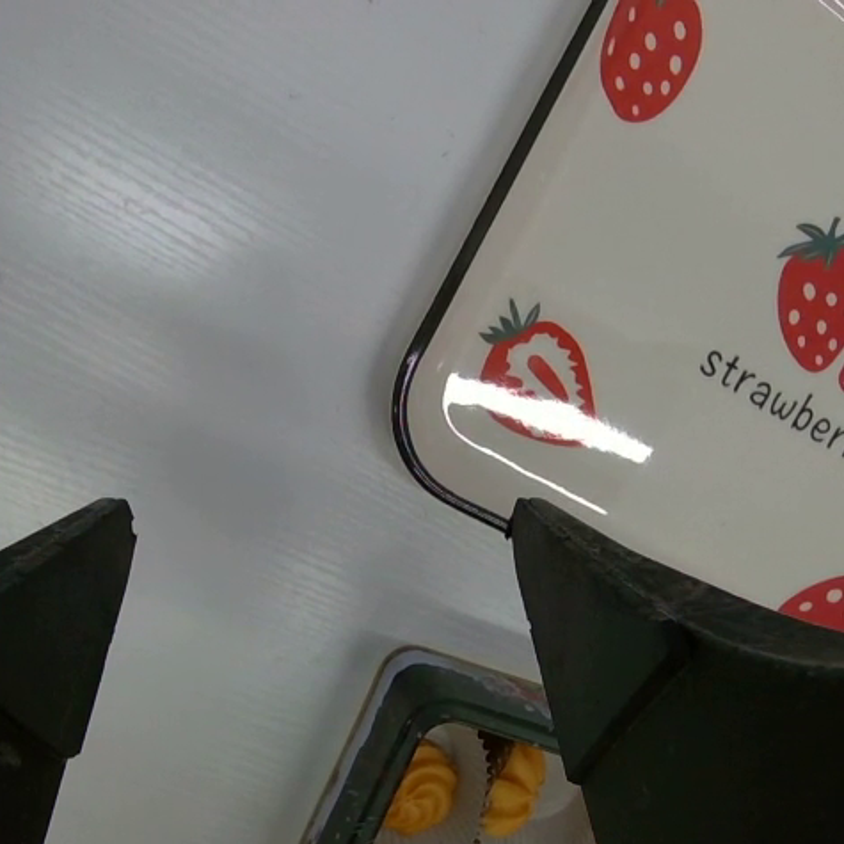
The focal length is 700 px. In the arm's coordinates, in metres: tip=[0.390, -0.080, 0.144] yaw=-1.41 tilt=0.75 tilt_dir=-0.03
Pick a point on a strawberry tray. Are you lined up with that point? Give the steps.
Strawberry tray: pixel (699, 267)
Where the gripper would land if lowered vertically: (276, 427)
Error right in the image ≈ 0.176 m
Error up in the image ≈ 0.063 m
Image right, in the arm's axes = (cos(yaw), sin(yaw)) = (cos(-1.41), sin(-1.41)) = (0.160, -0.987)
Image up, in the arm's axes = (-sin(yaw), cos(yaw)) = (0.987, 0.160)
Move = error right · image right + error up · image up = 0.176 · (0.160, -0.987) + 0.063 · (0.987, 0.160) = (0.090, -0.164) m
New position = tip + move = (0.390, -0.080) + (0.090, -0.164) = (0.480, -0.244) m
Length of the move = √(0.090² + (-0.164)²) = 0.187 m
Lined up (within 0.02 m)? 0.187 ≥ 0.02, so no
